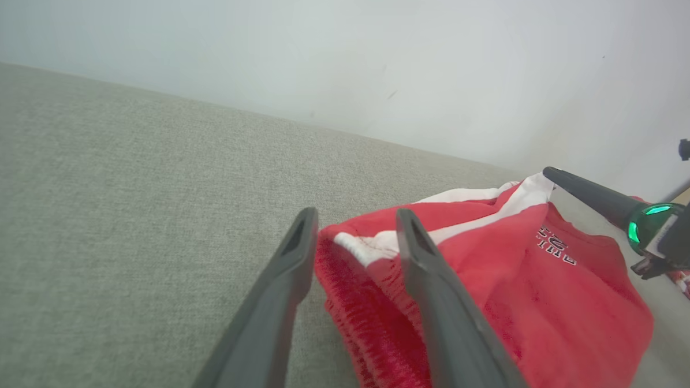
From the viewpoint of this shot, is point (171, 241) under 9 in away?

yes

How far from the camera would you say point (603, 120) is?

624 mm, roughly.

